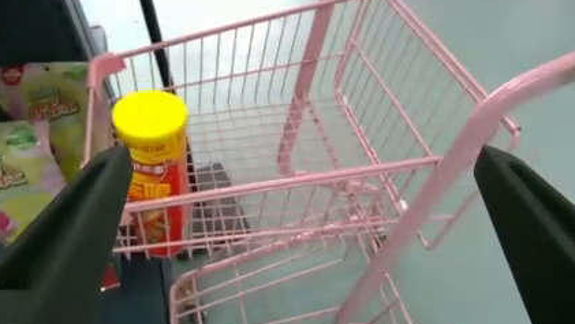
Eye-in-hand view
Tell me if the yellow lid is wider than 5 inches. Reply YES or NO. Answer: NO
